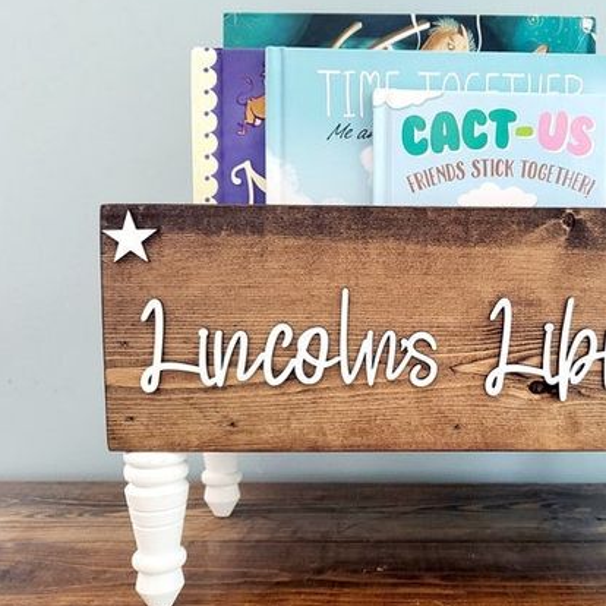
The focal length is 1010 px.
**Question:** How far is pixel <325, 324> from where the picture was taken?
A. 31.9 cm
B. 105.0 cm
C. 57.9 cm
**Answer:** C

**Question:** Estimate the camera's range to the wooden book bin.
A. 27.6 cm
B. 58.1 cm
**Answer:** B

**Question:** What's the range from the camera to the book with teal cover at <413, 31>?
A. 63.9 cm
B. 131.8 cm
C. 31.0 cm
**Answer:** A

**Question:** What's the camera's distance to the white turned wooden leg at <157, 524>?
A. 201.3 cm
B. 108.9 cm
C. 59.0 cm
D. 31.9 cm
**Answer:** C

**Question:** the depth at pixel <277, 362>?
A. 40.8 cm
B. 58.0 cm
C. 28.7 cm
**Answer:** B

